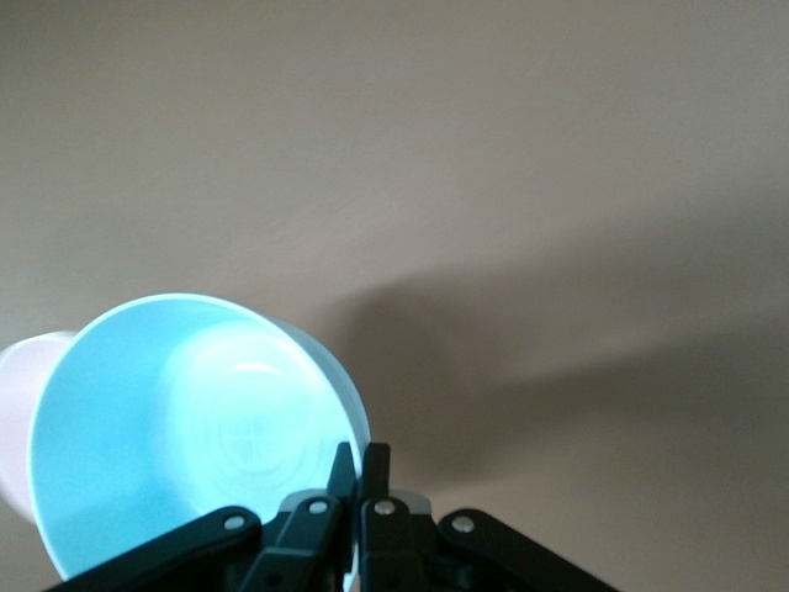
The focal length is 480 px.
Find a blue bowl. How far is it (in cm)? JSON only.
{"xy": [188, 406], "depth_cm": 19.9}
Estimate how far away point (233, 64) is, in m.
0.27
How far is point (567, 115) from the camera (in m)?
0.24
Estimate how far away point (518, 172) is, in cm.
24.5
